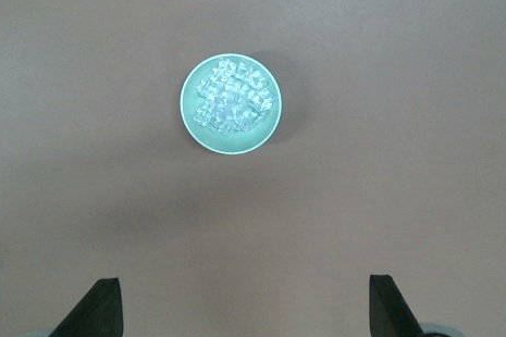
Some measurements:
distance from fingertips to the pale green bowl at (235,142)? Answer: ~426mm.
